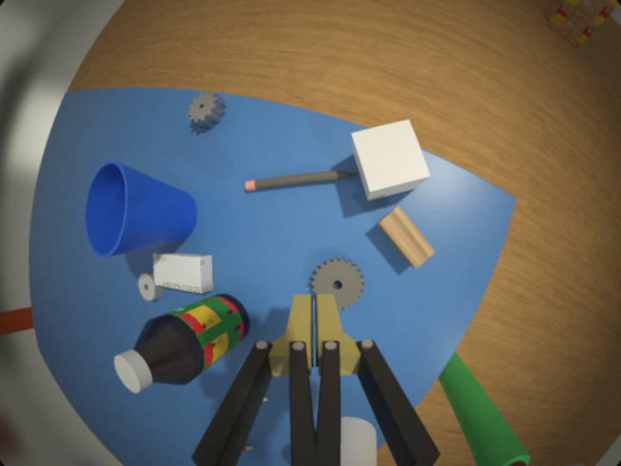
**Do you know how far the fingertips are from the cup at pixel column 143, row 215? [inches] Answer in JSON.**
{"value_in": 6.4}

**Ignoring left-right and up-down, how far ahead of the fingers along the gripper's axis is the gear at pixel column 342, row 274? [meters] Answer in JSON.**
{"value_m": 0.080}

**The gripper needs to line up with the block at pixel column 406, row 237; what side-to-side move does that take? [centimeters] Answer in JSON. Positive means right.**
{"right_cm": 7.9}

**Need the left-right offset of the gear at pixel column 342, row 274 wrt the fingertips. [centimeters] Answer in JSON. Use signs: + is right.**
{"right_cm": 2.8}

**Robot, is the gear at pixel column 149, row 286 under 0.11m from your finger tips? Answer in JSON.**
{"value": false}

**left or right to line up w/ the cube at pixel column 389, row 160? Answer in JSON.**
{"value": "right"}

